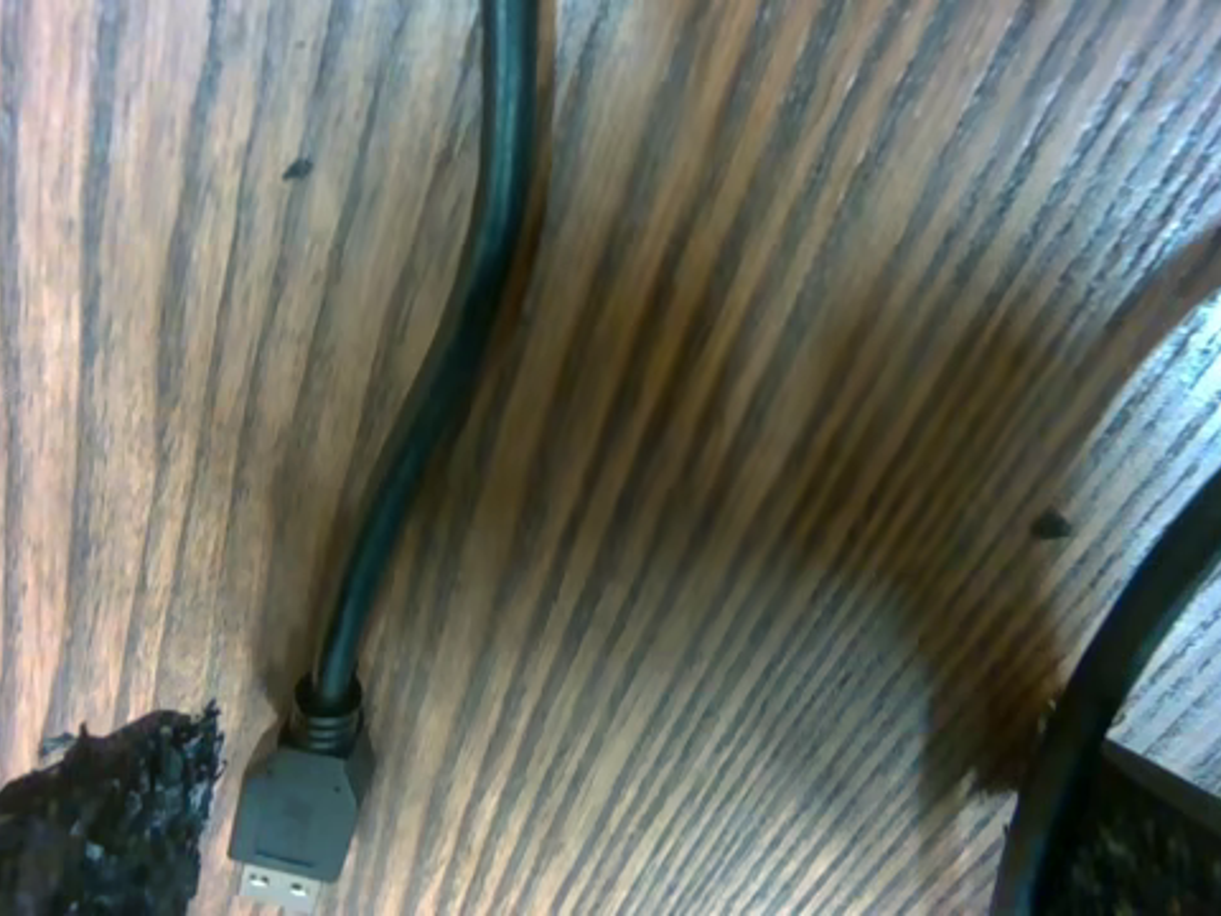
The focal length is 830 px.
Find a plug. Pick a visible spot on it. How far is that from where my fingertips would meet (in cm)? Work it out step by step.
Where the fingertips would meet: pixel (624, 757), depth ≈ 9.5 cm
Plug: pixel (303, 792), depth ≈ 11.1 cm
Forward = object depth - fingertip depth = 11.1 - 9.5 = 1.6 cm
Right of the fingertips ≈ -4.3 cm
Down from the fingertips ≈ 1.1 cm
Distance = sqrt(forward^2 + right^2 + down^2) = sqrt(1.6^2 + (-4.3)^2 + 1.1^2) = 4.7 cm
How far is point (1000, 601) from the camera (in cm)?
8.7
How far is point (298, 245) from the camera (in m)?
0.081
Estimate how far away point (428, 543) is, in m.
0.095
